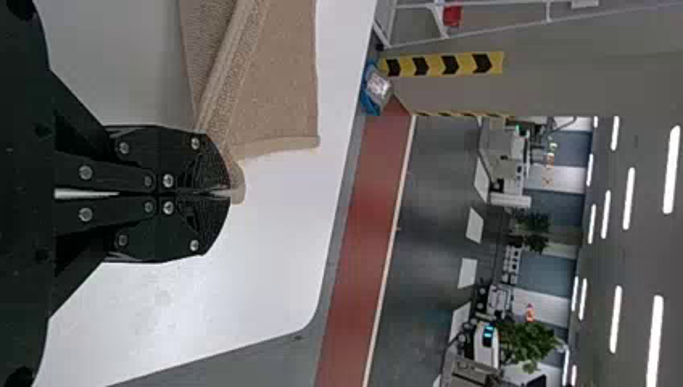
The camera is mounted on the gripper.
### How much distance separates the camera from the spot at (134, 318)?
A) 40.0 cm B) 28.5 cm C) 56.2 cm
B

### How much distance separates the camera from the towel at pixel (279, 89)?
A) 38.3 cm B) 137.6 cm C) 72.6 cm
A

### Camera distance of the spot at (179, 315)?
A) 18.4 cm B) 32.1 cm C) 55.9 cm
B

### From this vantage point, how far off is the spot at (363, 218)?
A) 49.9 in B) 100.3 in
B

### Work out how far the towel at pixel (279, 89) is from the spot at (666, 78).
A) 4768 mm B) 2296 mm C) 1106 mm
B

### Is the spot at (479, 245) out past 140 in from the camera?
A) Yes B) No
A

